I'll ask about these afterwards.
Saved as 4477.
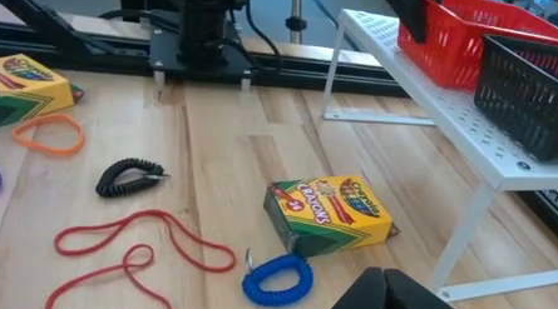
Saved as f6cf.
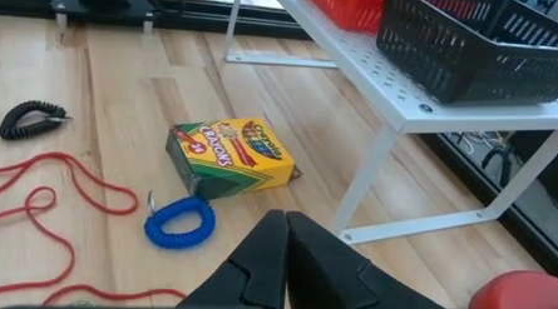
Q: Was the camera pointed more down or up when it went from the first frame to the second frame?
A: down
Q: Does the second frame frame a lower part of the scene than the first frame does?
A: yes
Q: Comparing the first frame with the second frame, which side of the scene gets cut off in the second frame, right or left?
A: left
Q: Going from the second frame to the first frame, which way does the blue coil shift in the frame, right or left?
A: right
